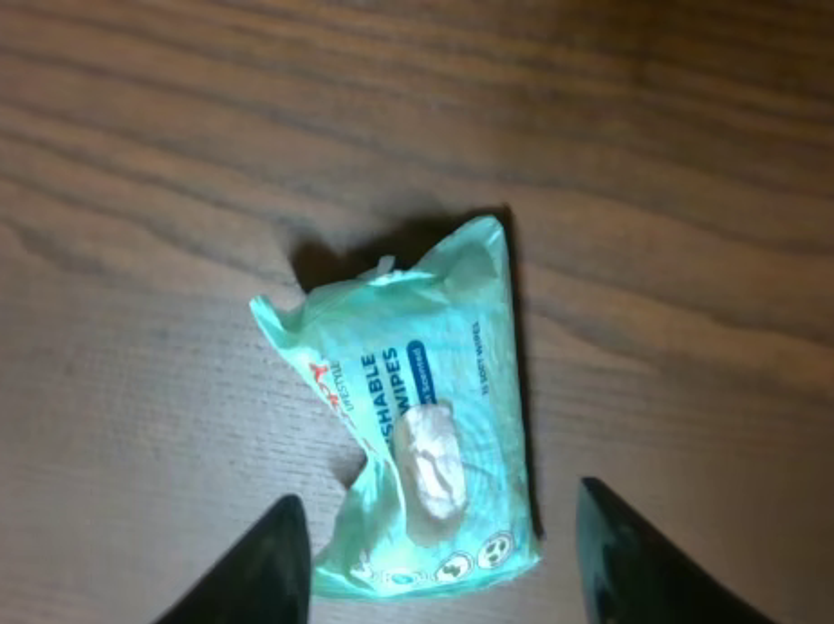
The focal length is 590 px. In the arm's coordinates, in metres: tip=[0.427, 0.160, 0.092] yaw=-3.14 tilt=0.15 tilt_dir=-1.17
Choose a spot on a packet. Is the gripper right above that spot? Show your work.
Packet: at (398, 336)
Going straight down, the gripper lands at: (442, 382)
Error right in the image ≈ -0.012 m
Error up in the image ≈ 0.012 m
Image right, in the arm's axes = (cos(yaw), sin(yaw)) = (cos(-3.14), sin(-3.14)) = (-1.000, -0.002)
Image up, in the arm's axes = (-sin(yaw), cos(yaw)) = (0.002, -1.000)
Move = error right * image right + error up * image up = -0.012 * (-1.000, -0.002) + 0.012 * (0.002, -1.000) = (0.012, -0.012) m
New position = tip + move = (0.427, 0.160) + (0.012, -0.012) = (0.439, 0.148) m
Distance to move = sqrt(0.012^2 + (-0.012)^2) = 0.017 m
Lined up (within 0.02 m)? 0.017 < 0.02, so yes
